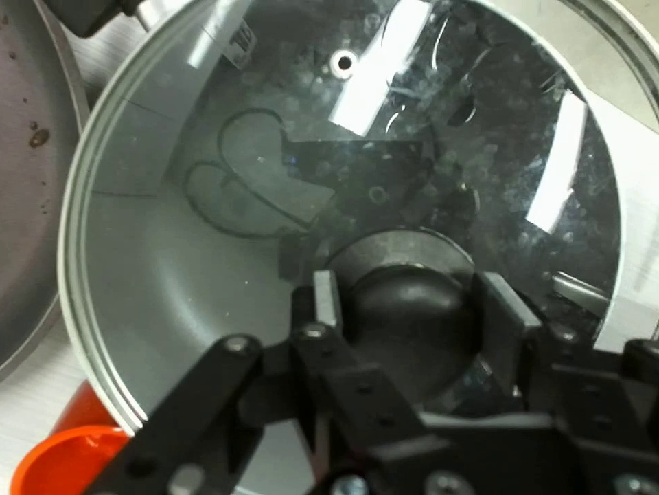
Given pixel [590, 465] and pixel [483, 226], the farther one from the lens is pixel [483, 226].
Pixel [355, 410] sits 9.3cm from the camera.
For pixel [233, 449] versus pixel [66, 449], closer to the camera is pixel [233, 449].
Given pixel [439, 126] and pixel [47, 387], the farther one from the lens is pixel [47, 387].
